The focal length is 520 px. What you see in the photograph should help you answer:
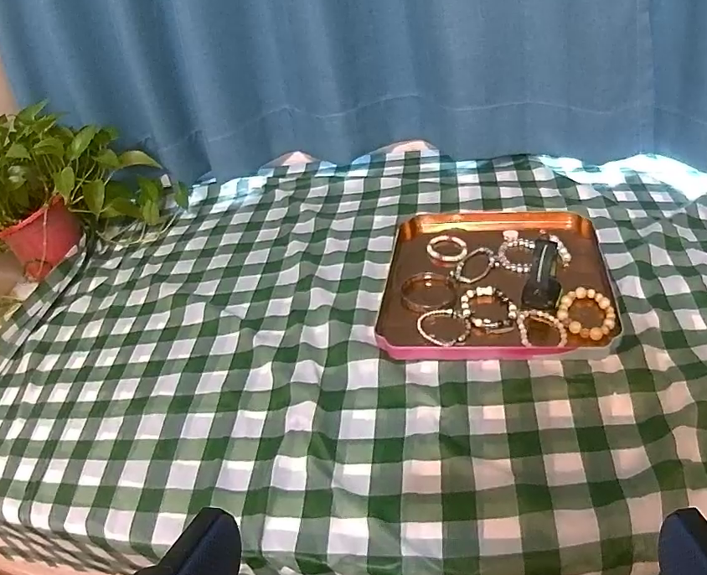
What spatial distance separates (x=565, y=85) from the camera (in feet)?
2.196

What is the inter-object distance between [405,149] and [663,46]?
0.470 meters

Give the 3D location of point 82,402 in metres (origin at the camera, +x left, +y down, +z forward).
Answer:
(0.337, 0.125, 0.558)

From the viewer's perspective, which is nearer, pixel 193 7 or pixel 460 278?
pixel 460 278

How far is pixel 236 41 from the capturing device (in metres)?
0.757

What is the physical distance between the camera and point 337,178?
85.2cm

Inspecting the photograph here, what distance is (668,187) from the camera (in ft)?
2.257

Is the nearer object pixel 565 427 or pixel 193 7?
pixel 565 427

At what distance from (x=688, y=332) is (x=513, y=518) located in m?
0.288

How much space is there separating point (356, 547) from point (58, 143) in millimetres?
711

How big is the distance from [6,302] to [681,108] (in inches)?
43.74

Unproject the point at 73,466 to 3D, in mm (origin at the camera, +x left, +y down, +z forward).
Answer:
(316, 178, 481)

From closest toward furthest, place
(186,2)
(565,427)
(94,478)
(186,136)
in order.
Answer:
(565,427), (94,478), (186,2), (186,136)

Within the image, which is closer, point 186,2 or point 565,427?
point 565,427

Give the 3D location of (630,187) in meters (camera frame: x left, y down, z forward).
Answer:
(-0.414, -0.167, 0.698)

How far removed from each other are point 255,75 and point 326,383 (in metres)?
0.565

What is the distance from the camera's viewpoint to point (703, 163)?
658 mm

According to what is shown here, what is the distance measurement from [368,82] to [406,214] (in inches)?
9.69

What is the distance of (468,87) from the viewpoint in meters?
0.710

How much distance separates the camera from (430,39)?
69.7 cm

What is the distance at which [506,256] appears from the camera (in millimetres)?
610

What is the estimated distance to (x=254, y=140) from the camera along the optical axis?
0.870 metres

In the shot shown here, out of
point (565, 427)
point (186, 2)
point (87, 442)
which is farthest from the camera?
point (186, 2)
